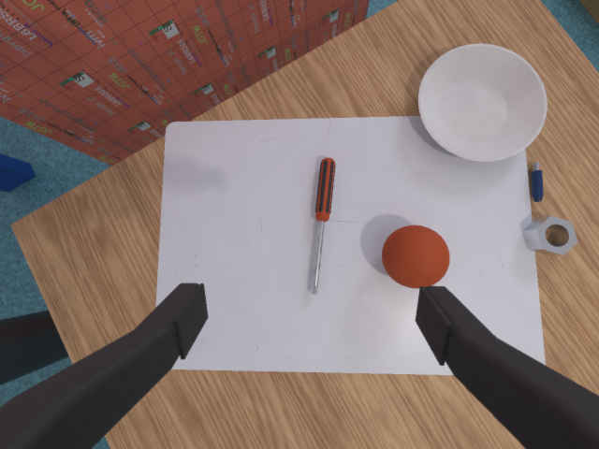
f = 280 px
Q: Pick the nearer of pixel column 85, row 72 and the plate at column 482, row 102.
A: plate at column 482, row 102
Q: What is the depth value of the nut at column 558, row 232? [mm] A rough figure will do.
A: 314
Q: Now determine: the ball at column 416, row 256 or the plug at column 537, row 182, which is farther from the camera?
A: plug
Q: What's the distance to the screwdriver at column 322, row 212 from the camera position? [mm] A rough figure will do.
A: 321
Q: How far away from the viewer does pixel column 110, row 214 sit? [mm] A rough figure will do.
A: 352
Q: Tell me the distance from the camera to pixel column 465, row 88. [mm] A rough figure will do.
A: 343
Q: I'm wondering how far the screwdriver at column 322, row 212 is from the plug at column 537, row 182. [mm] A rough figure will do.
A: 251
